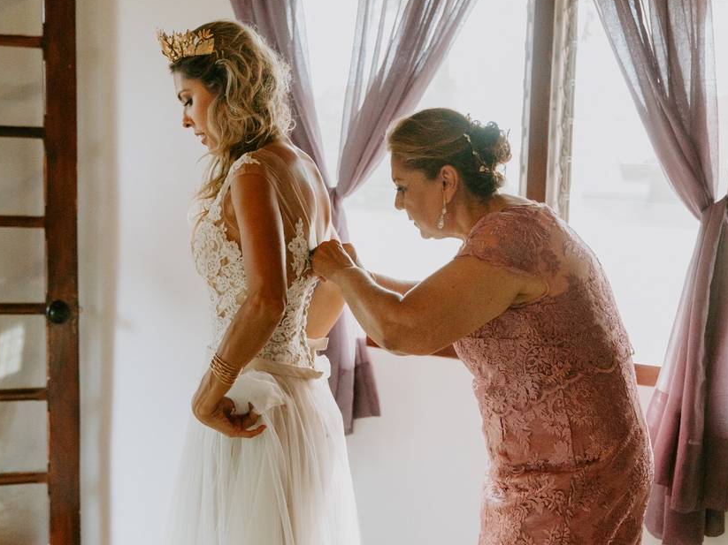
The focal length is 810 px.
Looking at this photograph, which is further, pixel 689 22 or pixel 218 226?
pixel 689 22

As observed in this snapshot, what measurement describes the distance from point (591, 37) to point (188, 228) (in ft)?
4.59

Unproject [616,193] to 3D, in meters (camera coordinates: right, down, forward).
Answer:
(0.69, -0.22, 2.20)

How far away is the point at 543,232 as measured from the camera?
1.39m

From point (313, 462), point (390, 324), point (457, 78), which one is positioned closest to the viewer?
point (390, 324)

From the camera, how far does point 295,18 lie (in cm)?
242

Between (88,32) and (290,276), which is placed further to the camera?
(88,32)

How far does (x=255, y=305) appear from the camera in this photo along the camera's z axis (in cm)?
149

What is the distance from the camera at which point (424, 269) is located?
250 cm

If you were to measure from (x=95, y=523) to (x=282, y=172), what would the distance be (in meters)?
1.97

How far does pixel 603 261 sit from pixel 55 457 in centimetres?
192

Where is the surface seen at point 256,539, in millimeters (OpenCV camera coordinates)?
(-205, 513, 1560)

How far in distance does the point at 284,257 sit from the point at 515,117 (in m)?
1.08

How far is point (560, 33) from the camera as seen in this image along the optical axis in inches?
87.0

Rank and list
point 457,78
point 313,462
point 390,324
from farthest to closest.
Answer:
point 457,78 > point 313,462 > point 390,324

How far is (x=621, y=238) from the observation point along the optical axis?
7.23 feet

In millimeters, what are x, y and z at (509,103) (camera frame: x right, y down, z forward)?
(418, -487, 2330)

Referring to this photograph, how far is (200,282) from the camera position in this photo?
271 centimetres

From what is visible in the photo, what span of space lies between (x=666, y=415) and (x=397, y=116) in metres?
1.08

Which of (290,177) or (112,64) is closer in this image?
(290,177)

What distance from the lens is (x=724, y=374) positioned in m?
1.88

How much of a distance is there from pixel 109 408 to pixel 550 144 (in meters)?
1.79

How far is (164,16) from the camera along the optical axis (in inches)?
103
